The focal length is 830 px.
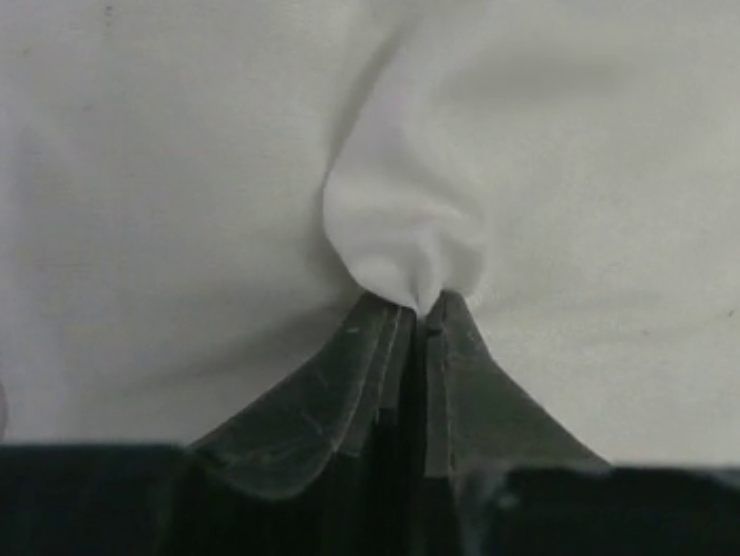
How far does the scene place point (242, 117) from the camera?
0.513 ft

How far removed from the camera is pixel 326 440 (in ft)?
0.272

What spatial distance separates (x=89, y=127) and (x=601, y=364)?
11.6 cm

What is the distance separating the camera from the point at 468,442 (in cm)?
8.1

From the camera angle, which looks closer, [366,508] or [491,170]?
[366,508]

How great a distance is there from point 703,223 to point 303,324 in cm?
10.0

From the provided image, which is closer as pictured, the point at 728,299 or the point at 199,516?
the point at 199,516

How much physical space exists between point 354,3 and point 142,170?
52 mm

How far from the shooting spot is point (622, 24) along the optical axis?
7.09 inches

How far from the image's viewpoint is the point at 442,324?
12.2cm

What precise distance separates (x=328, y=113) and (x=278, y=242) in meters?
0.026

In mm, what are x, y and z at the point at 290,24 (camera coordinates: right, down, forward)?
(-15, -49, 157)

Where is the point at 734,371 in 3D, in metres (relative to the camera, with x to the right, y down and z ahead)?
(0.090, 0.023, 0.199)

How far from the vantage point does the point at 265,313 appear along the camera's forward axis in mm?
158

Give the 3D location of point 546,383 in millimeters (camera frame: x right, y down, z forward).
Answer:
(37, 22, 173)

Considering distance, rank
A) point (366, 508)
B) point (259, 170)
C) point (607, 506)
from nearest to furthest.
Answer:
1. point (607, 506)
2. point (366, 508)
3. point (259, 170)

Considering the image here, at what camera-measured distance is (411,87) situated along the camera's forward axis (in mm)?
155

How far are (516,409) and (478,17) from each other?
0.314 feet

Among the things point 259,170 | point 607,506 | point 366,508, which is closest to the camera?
point 607,506

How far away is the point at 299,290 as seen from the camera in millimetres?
157

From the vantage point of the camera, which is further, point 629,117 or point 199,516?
point 629,117

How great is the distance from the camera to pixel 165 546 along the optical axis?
3.6cm

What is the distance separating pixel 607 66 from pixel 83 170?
0.112m
